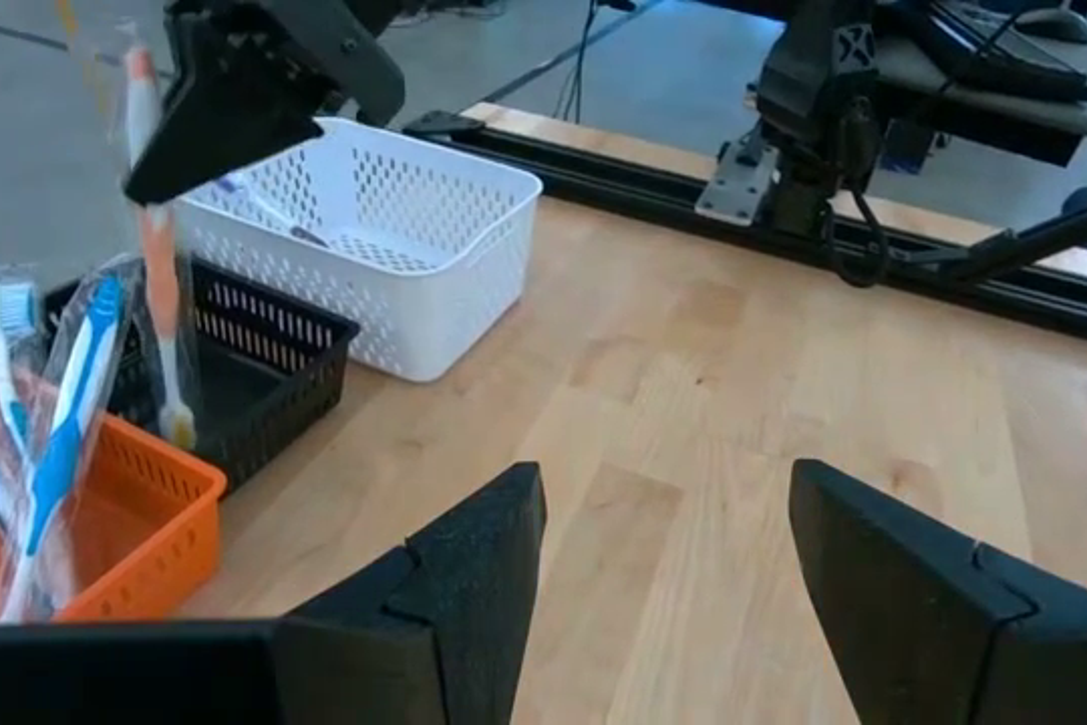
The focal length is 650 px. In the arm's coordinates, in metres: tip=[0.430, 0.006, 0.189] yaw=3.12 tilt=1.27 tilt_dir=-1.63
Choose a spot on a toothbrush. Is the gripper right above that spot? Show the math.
Toothbrush: pixel (95, 351)
Spot straight below the gripper: below the image
Offset right in the image ≈ -0.211 m
Offset up in the image ≈ 0.143 m
Image right, in the arm's axes = (cos(yaw), sin(yaw)) = (cos(3.12), sin(3.12)) = (-1.000, 0.022)
Image up, in the arm's axes = (-sin(yaw), cos(yaw)) = (-0.022, -1.000)
Move = offset right × image right + offset up × image up = -0.211 × (-1.000, 0.022) + 0.143 × (-0.022, -1.000) = (0.208, -0.148) m
Goal = tip + move = (0.430, 0.006) + (0.208, -0.148) = (0.638, -0.142) m
Length of the move = √(0.208² + (-0.148)²) = 0.255 m
Lined up (within 0.02 m)? 0.255 ≥ 0.02, so no
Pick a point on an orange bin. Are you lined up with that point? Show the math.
Orange bin: pixel (139, 512)
Spot straight below the gripper: below the image
Offset right in the image ≈ -0.200 m
Offset up in the image ≈ 0.118 m
Image right, in the arm's axes = (cos(yaw), sin(yaw)) = (cos(3.12), sin(3.12)) = (-1.000, 0.022)
Image up, in the arm's axes = (-sin(yaw), cos(yaw)) = (-0.022, -1.000)
Move = offset right × image right + offset up × image up = -0.200 × (-1.000, 0.022) + 0.118 × (-0.022, -1.000) = (0.197, -0.122) m
Goal = tip + move = (0.430, 0.006) + (0.197, -0.122) = (0.627, -0.116) m
Length of the move = √(0.197² + (-0.122)²) = 0.232 m
Lined up (within 0.02 m)? 0.232 ≥ 0.02, so no
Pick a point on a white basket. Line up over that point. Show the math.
White basket: pixel (417, 210)
Spot straight below the gripper: below the image
Offset right in the image ≈ -0.133 m
Offset up in the image ≈ 0.383 m
Image right, in the arm's axes = (cos(yaw), sin(yaw)) = (cos(3.12), sin(3.12)) = (-1.000, 0.022)
Image up, in the arm's axes = (-sin(yaw), cos(yaw)) = (-0.022, -1.000)
Move = offset right × image right + offset up × image up = -0.133 × (-1.000, 0.022) + 0.383 × (-0.022, -1.000) = (0.125, -0.386) m
Goal = tip + move = (0.430, 0.006) + (0.125, -0.386) = (0.555, -0.380) m
Length of the move = √(0.125² + (-0.386)²) = 0.406 m
Lined up before the move (within 0.02 m)? 0.406 ≥ 0.02, so no
